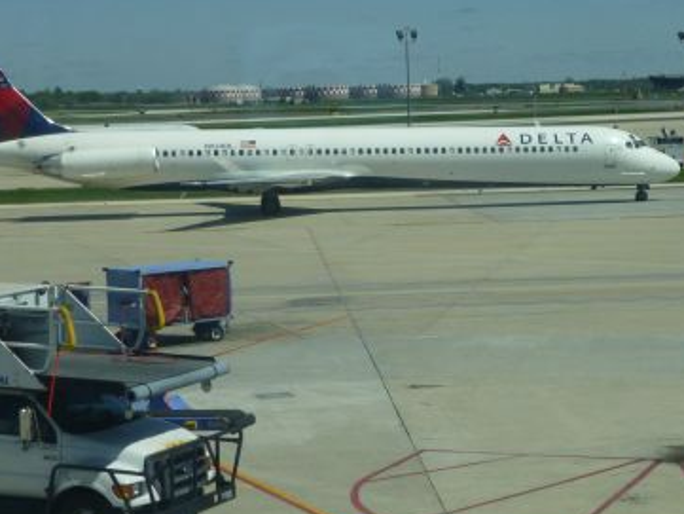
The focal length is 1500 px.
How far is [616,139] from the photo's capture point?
57.8 meters

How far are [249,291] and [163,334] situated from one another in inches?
233

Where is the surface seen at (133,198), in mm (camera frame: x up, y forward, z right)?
(2654, 68192, -9394)

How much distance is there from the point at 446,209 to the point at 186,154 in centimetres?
1016

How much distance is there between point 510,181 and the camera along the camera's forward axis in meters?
57.6

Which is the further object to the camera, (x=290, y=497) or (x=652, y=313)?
(x=652, y=313)

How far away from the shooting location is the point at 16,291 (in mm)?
17769

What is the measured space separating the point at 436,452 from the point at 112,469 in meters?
6.06

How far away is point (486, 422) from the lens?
74.3 feet

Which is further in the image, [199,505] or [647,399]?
[647,399]

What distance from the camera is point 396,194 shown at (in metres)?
66.2

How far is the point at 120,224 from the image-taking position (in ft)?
182

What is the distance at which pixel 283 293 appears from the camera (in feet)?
122

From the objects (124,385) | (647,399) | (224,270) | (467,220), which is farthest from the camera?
(467,220)

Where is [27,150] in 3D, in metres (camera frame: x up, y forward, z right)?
(4.10, 58.50, -12.13)

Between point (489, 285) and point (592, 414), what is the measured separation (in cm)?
1418

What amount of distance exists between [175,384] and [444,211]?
40818mm

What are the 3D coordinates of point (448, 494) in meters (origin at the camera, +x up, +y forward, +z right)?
(-2.97, 18.83, 1.33)

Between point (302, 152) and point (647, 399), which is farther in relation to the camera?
point (302, 152)

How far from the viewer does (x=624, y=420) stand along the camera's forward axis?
22.4 metres

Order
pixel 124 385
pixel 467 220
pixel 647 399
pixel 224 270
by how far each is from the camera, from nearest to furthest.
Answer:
1. pixel 124 385
2. pixel 647 399
3. pixel 224 270
4. pixel 467 220

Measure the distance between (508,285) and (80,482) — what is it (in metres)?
21.6

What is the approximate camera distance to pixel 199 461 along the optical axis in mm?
17090
